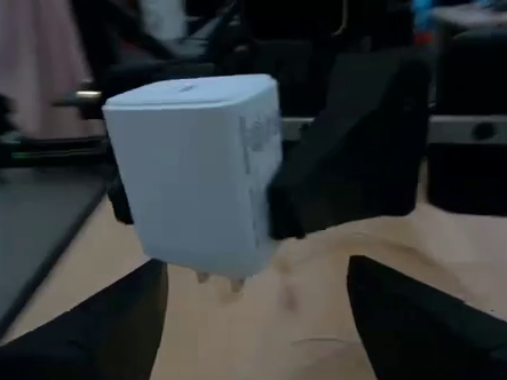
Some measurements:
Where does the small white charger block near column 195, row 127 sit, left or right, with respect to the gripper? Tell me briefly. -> Looks like left.
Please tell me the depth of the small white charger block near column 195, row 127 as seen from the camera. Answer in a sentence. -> Its depth is about 7.5 cm.
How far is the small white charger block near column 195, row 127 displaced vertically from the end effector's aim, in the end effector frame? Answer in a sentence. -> It's 4.5 cm up.
